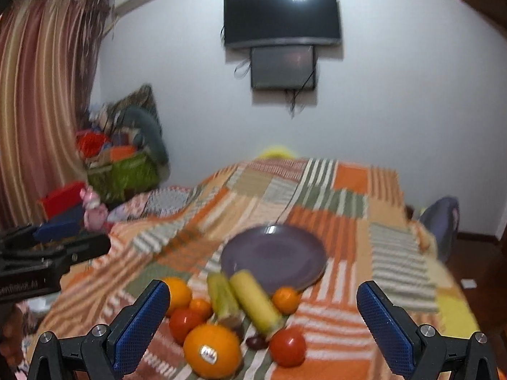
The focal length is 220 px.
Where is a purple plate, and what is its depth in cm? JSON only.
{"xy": [282, 255], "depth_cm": 42.1}
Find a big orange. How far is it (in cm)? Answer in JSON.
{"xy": [211, 349], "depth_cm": 20.0}
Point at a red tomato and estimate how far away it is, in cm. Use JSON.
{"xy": [287, 348], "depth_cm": 21.9}
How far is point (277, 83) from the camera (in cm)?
114.0
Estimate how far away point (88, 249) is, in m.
0.13
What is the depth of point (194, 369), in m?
0.20
